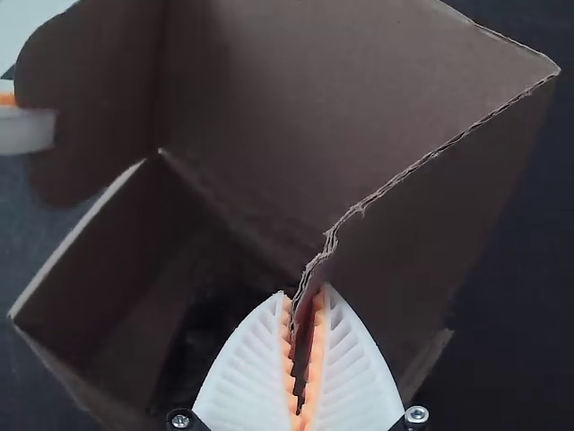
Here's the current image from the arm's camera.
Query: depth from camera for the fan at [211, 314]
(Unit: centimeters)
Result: The camera is 29.2cm from the fan at [211, 314].
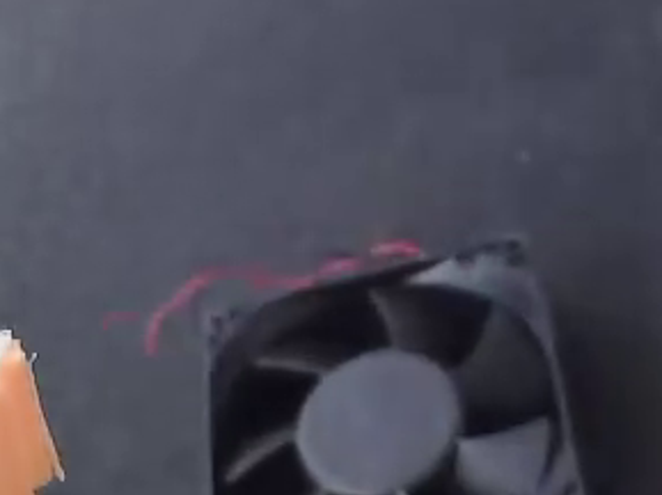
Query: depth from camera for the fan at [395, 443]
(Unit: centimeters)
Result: The camera is 30.6cm from the fan at [395, 443].
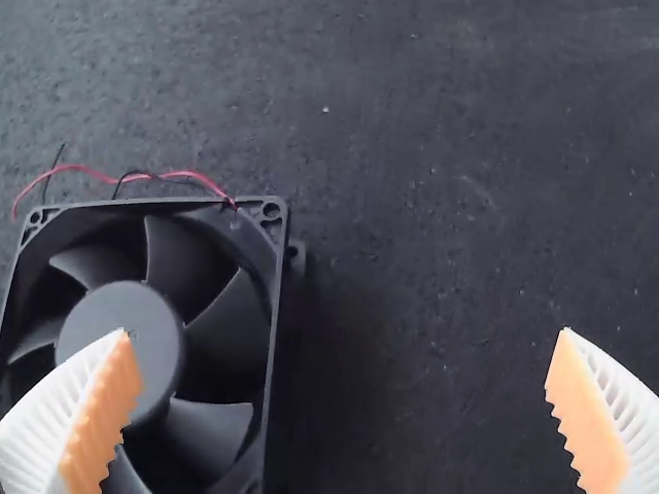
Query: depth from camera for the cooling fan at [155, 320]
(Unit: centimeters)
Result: The camera is 14.5cm from the cooling fan at [155, 320].
